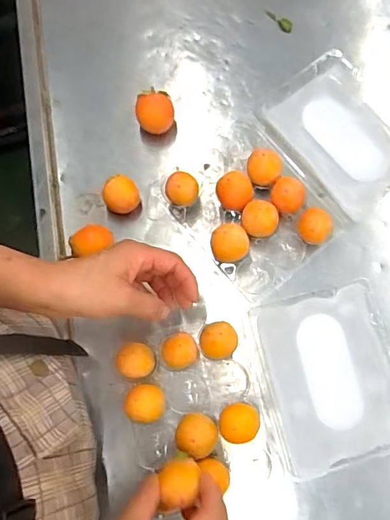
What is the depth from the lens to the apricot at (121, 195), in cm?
53.6
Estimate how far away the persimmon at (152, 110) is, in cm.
55.8
